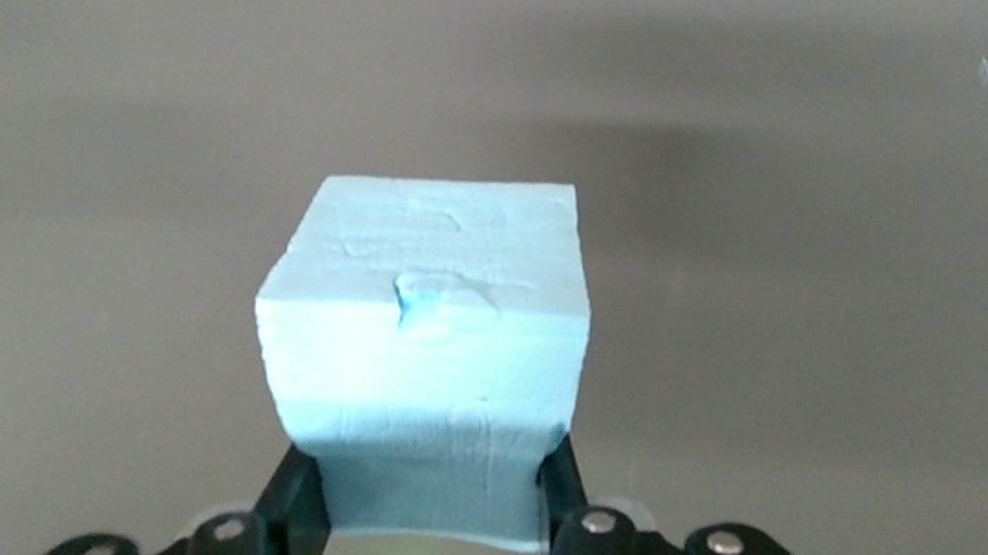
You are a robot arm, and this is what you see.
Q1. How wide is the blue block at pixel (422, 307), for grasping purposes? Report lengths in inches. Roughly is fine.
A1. Maybe 2 inches.

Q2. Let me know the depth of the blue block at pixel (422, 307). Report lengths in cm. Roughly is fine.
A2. Depth: 13 centimeters.

